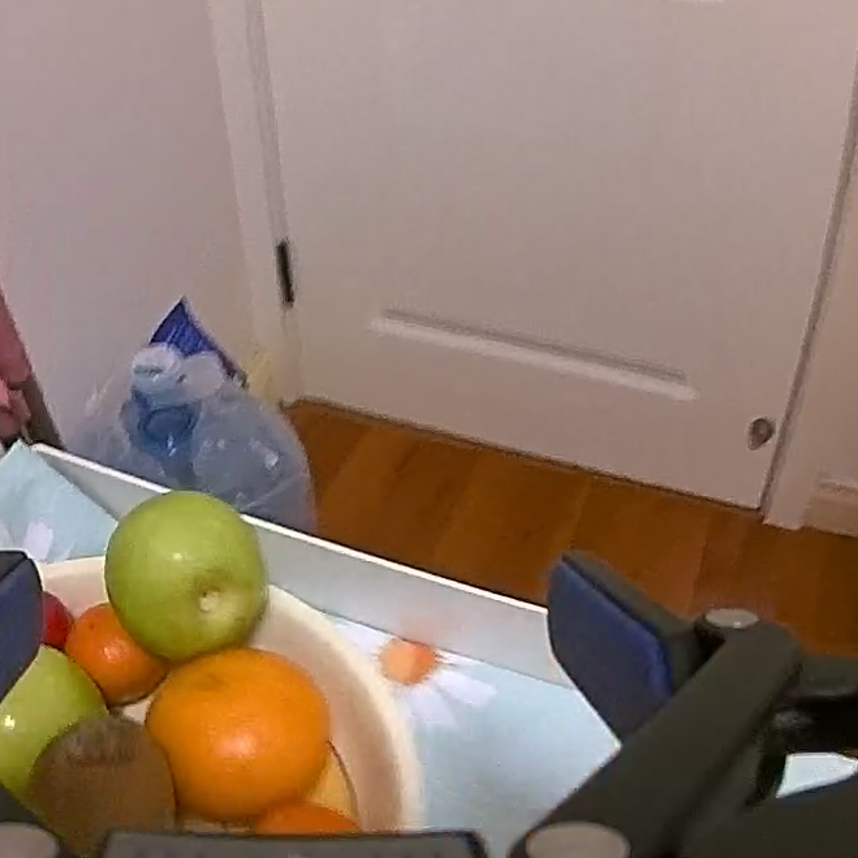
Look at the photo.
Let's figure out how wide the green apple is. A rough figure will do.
approx. 5 cm
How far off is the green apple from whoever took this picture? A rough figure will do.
approx. 29 cm
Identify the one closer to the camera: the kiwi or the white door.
the kiwi
